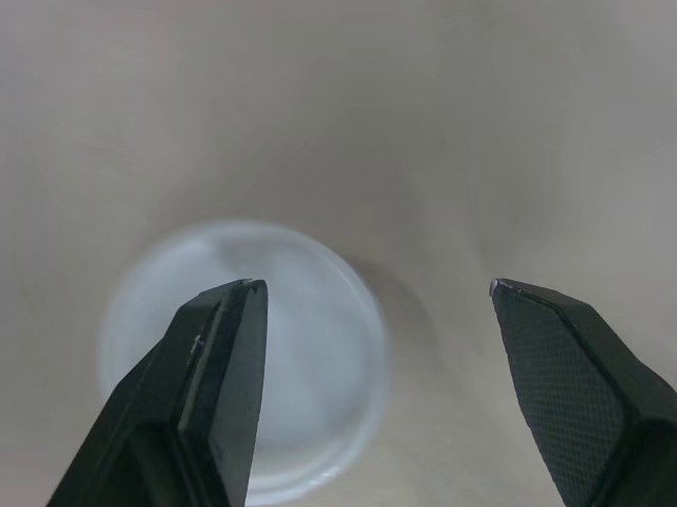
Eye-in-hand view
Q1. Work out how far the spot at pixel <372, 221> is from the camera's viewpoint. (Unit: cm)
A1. 11.0 cm

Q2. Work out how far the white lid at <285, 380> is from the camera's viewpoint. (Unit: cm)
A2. 9.9 cm

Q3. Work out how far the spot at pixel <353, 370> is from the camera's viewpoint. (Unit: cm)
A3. 9.9 cm

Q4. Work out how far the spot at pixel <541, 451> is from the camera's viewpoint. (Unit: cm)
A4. 8.1 cm

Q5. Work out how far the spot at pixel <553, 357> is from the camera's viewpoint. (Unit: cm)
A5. 7.4 cm

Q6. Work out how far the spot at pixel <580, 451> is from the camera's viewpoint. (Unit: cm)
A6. 6.7 cm

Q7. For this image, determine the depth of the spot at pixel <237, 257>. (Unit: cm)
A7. 10.5 cm

